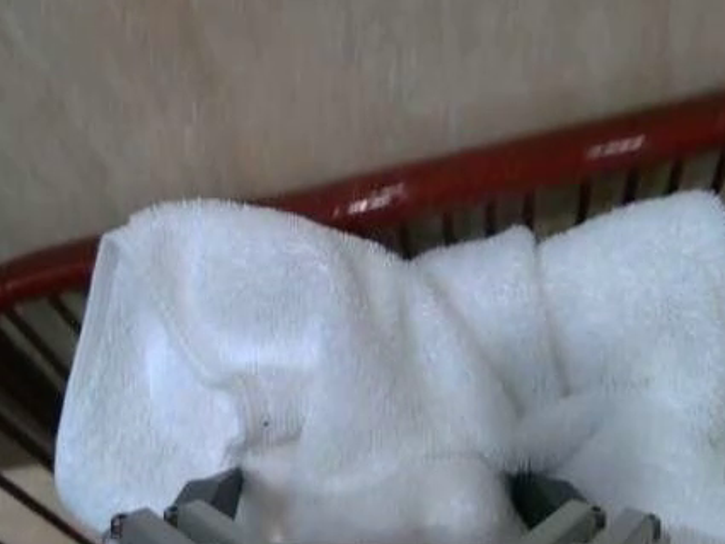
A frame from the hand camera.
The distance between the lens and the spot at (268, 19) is 18.6cm.
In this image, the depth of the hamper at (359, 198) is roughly 21.2cm.
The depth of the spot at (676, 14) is 18.9cm.
